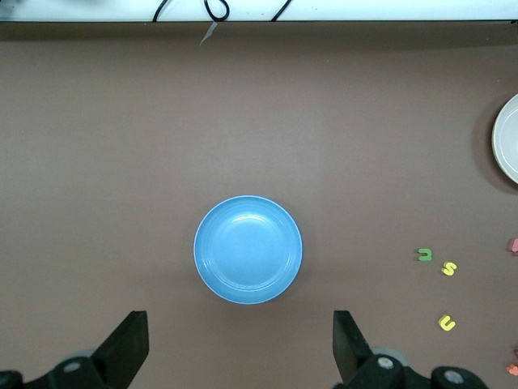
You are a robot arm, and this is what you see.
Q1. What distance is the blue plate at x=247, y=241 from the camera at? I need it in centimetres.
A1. It's roughly 58.7 cm from the lens.

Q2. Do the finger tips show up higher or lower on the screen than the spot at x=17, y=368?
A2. The finger tips are higher in the photo.

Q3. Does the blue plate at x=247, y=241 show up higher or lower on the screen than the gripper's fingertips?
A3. In the photo, the blue plate at x=247, y=241 appears higher than the gripper's fingertips.

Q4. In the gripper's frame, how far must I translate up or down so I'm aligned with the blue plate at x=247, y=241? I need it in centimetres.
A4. It's 5.5 cm down.

